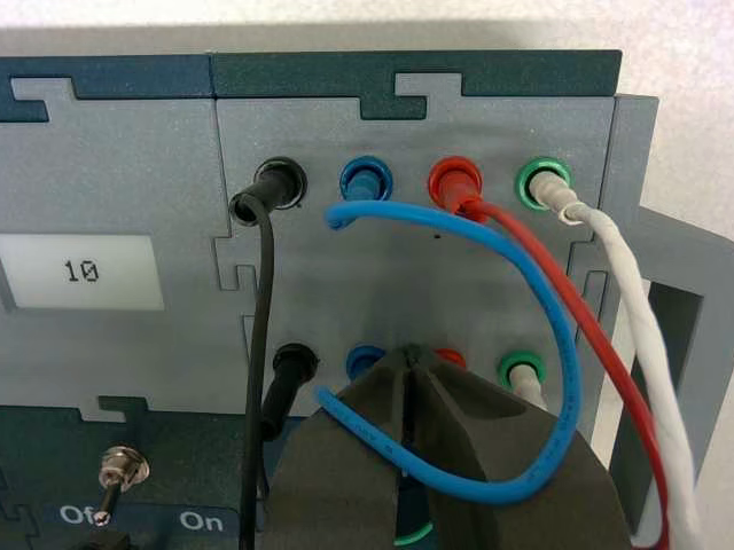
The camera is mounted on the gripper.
**Question:** whether the spot at pixel (x=539, y=194) is farther from the viewer than the spot at pixel (x=344, y=458)
Yes or no?
**Answer:** Yes.

**Question:** Between the spot at pixel (x=116, y=42) and the spot at pixel (x=344, y=458), what's the distance?
**Answer:** Around 12 centimetres.

**Question:** How much is the distance from the spot at pixel (x=221, y=300) to the spot at pixel (x=344, y=454)?
**Answer:** Around 8 centimetres.

**Question:** depth of the spot at pixel (x=221, y=300)
**Answer:** Around 14 centimetres.

**Question:** Which is at a greater distance from the camera, the spot at pixel (x=344, y=454) or the spot at pixel (x=116, y=42)?
**Answer:** The spot at pixel (x=116, y=42).

**Question:** How far is the spot at pixel (x=427, y=316) from where the picture was taken?
**Answer:** Around 14 centimetres.

